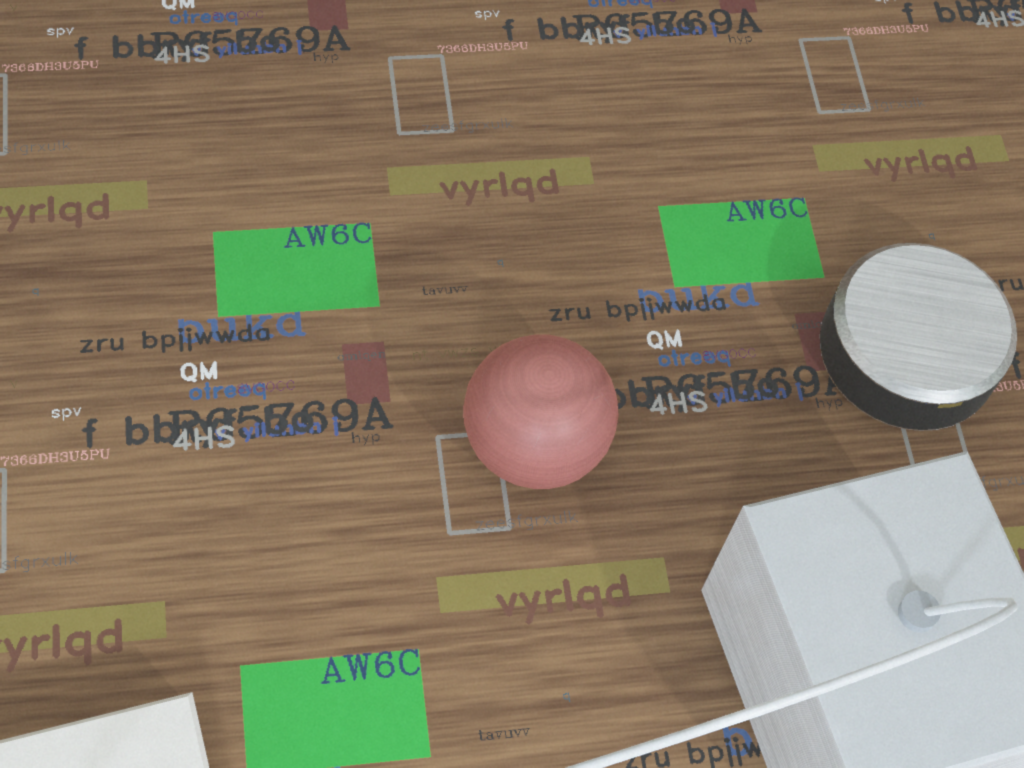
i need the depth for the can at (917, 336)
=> Roughly 31.4 inches.
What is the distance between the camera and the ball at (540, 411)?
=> Roughly 28.7 inches.
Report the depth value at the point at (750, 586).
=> Roughly 27.5 inches.
